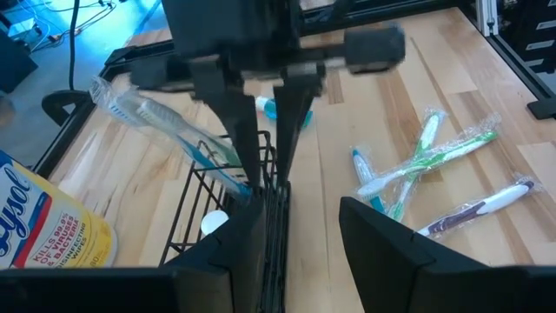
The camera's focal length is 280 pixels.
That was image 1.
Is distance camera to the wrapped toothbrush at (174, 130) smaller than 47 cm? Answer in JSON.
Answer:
{"estimate": true}
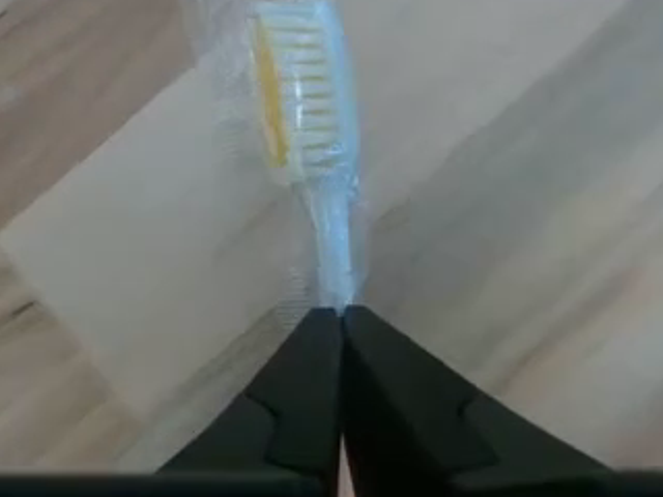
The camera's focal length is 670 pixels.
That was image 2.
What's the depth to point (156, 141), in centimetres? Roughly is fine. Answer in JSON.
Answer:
{"estimate_cm": 12}
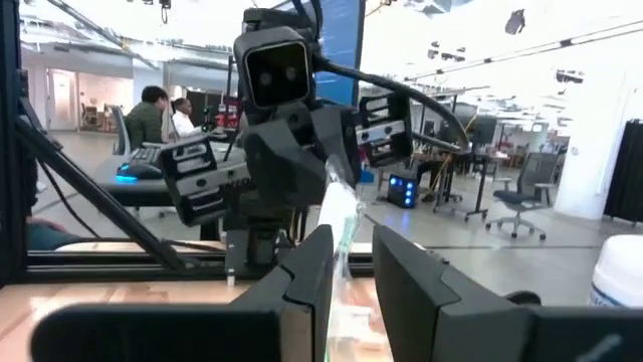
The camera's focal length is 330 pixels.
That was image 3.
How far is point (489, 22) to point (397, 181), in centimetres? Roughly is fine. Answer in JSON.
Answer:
{"estimate_cm": 261}
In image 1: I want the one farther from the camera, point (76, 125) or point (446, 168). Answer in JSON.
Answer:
{"estimate": "point (76, 125)"}
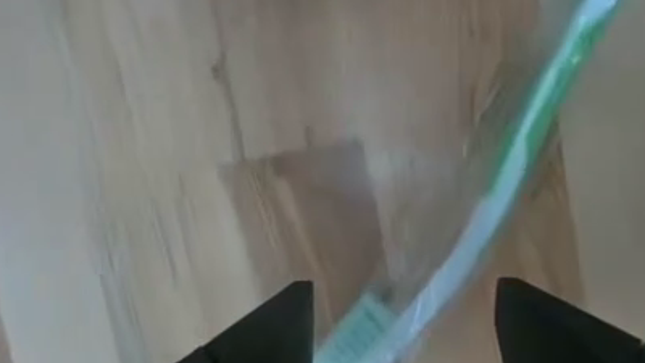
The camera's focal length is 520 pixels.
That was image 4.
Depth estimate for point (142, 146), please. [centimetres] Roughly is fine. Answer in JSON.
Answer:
{"estimate_cm": 14}
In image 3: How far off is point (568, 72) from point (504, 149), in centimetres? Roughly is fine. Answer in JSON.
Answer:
{"estimate_cm": 148}
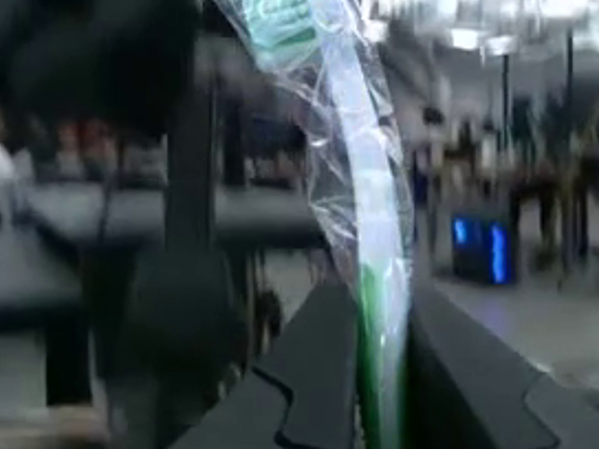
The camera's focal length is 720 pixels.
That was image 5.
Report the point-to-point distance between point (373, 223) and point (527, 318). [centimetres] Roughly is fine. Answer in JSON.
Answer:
{"estimate_cm": 436}
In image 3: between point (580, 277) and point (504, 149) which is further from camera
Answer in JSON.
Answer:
{"estimate": "point (504, 149)"}
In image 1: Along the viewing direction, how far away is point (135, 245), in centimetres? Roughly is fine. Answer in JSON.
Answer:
{"estimate_cm": 34}
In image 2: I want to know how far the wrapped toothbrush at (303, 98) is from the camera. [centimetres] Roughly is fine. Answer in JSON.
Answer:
{"estimate_cm": 12}
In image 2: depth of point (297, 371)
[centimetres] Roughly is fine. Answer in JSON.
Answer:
{"estimate_cm": 8}
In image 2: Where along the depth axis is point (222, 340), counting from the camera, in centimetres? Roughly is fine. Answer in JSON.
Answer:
{"estimate_cm": 12}
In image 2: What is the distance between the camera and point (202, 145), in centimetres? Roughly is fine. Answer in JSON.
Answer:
{"estimate_cm": 12}
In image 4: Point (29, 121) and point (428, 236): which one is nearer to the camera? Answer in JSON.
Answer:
{"estimate": "point (428, 236)"}
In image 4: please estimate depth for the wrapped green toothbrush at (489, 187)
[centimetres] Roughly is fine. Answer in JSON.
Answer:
{"estimate_cm": 11}
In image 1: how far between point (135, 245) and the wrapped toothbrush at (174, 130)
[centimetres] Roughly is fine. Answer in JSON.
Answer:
{"estimate_cm": 20}
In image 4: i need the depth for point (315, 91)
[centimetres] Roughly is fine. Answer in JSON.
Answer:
{"estimate_cm": 13}
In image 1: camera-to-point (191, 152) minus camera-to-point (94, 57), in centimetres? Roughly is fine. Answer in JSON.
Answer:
{"estimate_cm": -251}
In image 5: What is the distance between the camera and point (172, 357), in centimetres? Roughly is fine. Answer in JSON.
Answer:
{"estimate_cm": 53}
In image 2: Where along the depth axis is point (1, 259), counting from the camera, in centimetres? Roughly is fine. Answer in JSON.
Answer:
{"estimate_cm": 12}
